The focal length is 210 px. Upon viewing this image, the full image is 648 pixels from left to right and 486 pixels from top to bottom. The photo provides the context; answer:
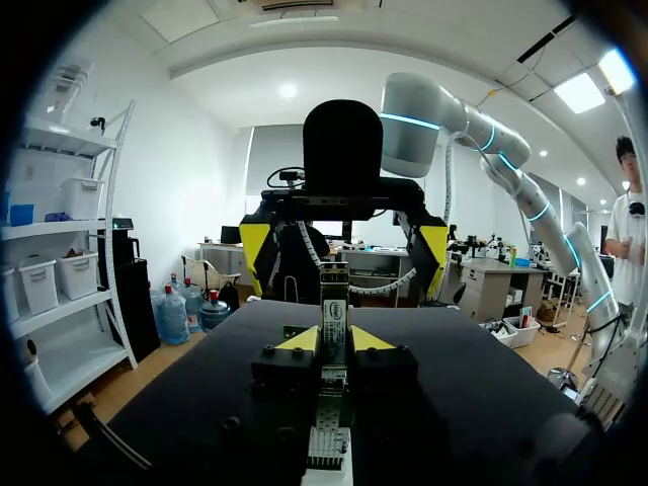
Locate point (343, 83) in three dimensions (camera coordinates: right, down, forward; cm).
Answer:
(10.2, -173.2, 176.1)

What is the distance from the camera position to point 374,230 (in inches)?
114.67

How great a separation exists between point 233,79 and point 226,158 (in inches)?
56.22

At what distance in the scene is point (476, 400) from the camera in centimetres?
20.9

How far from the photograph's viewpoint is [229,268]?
3148 mm

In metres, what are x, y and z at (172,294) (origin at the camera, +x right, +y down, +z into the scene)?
(-1.329, 0.383, 1.356)

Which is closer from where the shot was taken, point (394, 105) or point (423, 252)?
point (423, 252)

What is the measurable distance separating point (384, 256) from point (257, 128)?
281.1cm

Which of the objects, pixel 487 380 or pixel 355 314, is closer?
pixel 487 380

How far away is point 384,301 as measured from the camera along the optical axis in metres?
2.86

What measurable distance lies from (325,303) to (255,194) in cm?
322.6

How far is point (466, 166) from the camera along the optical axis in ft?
8.67

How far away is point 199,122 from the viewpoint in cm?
195.9

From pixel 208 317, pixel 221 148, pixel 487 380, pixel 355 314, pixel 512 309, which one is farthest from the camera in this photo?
pixel 221 148

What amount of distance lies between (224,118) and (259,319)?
320.0cm

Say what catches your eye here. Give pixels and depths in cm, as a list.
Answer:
- slim silver optical module (333, 304): 10.8 cm

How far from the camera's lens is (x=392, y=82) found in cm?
24.0

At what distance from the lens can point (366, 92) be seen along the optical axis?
190.3cm
